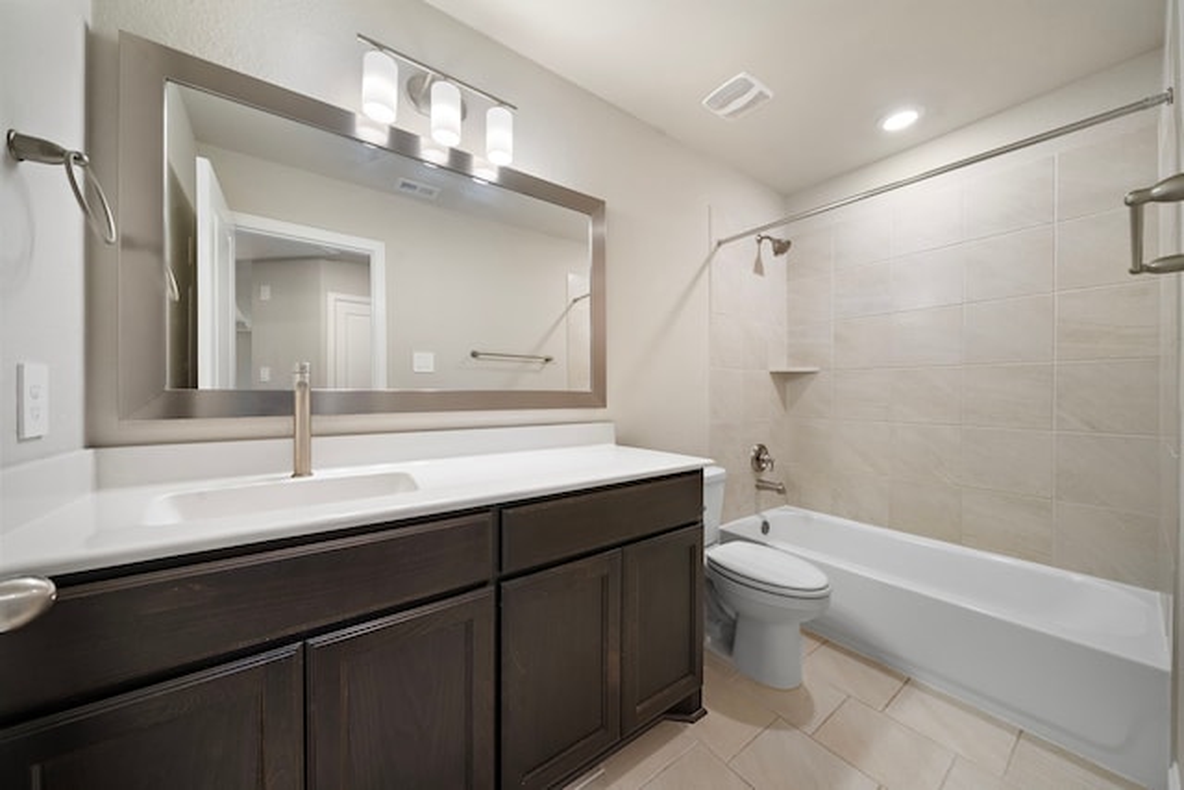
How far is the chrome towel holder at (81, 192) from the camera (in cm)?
66.4
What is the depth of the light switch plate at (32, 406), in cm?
71.6
